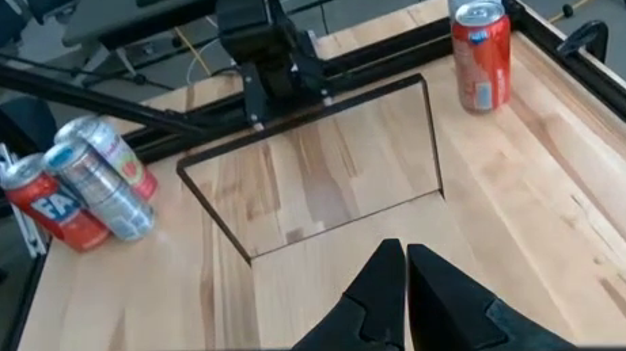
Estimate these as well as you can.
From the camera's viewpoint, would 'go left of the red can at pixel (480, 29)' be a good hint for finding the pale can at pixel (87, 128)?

yes

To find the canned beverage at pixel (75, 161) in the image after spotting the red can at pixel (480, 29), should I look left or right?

left

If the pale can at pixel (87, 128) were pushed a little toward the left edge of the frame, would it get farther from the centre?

yes

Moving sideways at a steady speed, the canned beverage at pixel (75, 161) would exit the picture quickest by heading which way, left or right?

left

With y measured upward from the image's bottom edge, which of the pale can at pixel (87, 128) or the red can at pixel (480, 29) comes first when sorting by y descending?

the red can

